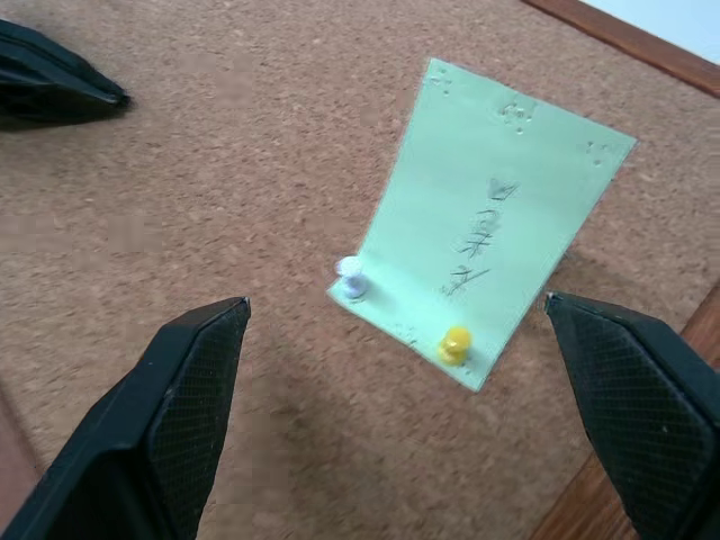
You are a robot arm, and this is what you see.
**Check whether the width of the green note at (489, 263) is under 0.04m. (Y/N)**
N

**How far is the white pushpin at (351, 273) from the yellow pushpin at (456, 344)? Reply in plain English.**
roughly 0.03m

